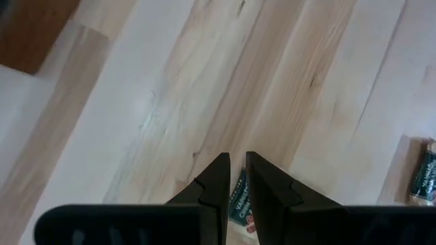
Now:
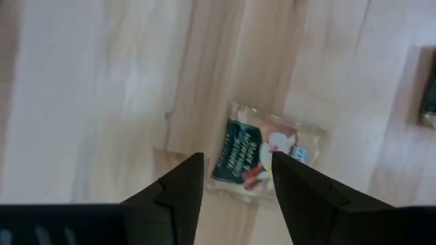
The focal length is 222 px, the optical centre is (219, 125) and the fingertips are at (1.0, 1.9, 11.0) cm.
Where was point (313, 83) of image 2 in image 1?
[318, 149]
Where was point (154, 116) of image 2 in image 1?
[183, 154]
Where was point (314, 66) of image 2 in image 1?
[320, 135]
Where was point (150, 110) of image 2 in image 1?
[181, 150]
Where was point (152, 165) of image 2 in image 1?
[172, 193]
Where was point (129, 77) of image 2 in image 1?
[171, 119]
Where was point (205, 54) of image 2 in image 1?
[234, 111]
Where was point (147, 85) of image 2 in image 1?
[183, 129]
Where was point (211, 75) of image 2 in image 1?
[236, 128]
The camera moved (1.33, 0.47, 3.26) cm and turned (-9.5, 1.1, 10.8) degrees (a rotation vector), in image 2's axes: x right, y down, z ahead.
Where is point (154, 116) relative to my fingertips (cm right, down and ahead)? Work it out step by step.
Match in image 1: (183, 154)
Lens distortion: small
With the camera's turn undone = (183, 154) rotated by (9.5, -1.1, -10.8) degrees = (182, 124)
Disparity in x = 182 - 154 = 28 px
Pixels from centre = 182 - 219 = -37 px
Depth = (focal length * move right - pixels from centre * move ahead) / disparity = (222 * 1.33 - (-37) * 3.26) / 28 = (295.26 - (-120.62)) / 28 = 415.88 / 28 = 14.9 cm
Right of the camera = (x - centre x) * depth / focal length = (154 - 219) * 14.9 / 222 = -4.4 cm
Down from the camera = (y - centre y) * depth / focal length = (116 - 125) * 14.9 / 222 = -0.6 cm
Offset = (right, down, depth) - fingertips = (-4.4, -0.6, 14.9) - (1.0, 1.9, 11.0) = (-5.4, -2.5, 3.9) cm
Between the fingers? no
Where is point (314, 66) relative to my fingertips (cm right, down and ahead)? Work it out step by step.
Match in image 1: (320, 135)
Lens distortion: small, but the shift is too small to rely on once the turn is undone
Depth by eye: about 15.9 cm
Right of the camera = (x - centre x) * depth / focal length = (314 - 219) * 15.9 / 222 = 6.8 cm
Down from the camera = (y - centre y) * depth / focal length = (66 - 125) * 15.9 / 222 = -4.2 cm
Offset = (right, down, depth) - fingertips = (6.8, -4.2, 15.9) - (1.0, 1.9, 11.0) = (5.8, -6.1, 4.9) cm
Between the fingers? no
